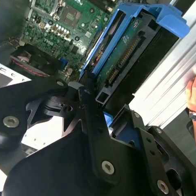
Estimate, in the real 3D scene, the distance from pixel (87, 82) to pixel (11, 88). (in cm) 6.7
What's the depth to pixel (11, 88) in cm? 8.3
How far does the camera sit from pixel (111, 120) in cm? 13.3
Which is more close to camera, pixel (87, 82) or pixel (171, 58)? pixel (87, 82)
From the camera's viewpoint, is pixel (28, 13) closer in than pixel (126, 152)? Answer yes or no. No
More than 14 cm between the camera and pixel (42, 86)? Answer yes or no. No
